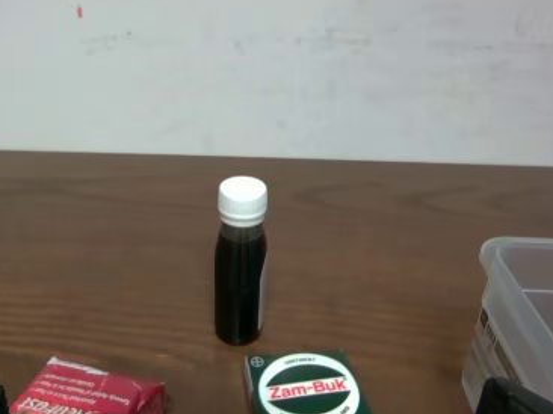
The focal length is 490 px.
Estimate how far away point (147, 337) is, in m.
0.35
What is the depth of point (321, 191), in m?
0.55
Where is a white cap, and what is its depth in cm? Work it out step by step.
Position in the image: (244, 192)
Edges: (218, 201), (266, 201)
Size in the image = 266 - 218 = 48 px
Actual size: about 2.9 cm
Depth = focal length * actual size / size in the image = 490 * 2.9 / 48 = 29.6 cm
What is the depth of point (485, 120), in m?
0.57
